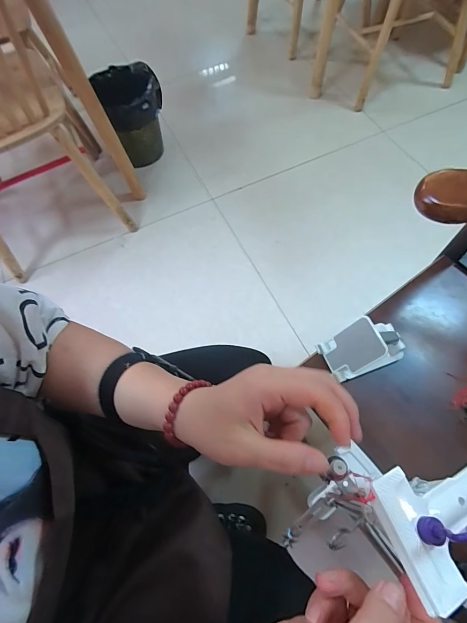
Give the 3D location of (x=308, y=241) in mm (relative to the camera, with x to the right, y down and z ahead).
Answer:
(266, -245, 1131)

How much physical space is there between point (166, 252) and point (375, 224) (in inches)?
30.05

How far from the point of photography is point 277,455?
0.215 metres

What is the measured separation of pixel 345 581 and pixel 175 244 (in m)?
1.078

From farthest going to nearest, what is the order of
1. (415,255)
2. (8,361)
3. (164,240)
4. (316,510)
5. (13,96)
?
(164,240), (415,255), (13,96), (316,510), (8,361)

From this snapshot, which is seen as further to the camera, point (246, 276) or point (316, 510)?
point (246, 276)

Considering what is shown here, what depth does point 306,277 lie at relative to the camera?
1.032m

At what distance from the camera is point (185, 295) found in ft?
3.417

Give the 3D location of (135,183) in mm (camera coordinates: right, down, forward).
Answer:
(-365, -478, 1215)

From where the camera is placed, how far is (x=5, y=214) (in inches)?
49.69

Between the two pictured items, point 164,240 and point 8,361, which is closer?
point 8,361

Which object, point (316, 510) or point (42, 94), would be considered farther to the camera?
point (42, 94)

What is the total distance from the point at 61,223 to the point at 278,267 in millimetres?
861

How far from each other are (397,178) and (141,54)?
1.624m

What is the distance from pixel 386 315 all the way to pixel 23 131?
3.149 feet

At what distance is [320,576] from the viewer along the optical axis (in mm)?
214

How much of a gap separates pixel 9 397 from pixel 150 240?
3.199 feet

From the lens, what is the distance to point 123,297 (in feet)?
3.401

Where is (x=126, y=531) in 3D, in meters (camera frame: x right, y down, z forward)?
(-0.143, 0.294, 0.419)

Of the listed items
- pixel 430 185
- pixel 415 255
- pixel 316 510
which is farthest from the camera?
pixel 415 255

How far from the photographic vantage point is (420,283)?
0.567 metres

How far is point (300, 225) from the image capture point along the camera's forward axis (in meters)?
1.170

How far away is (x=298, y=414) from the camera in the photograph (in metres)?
0.256
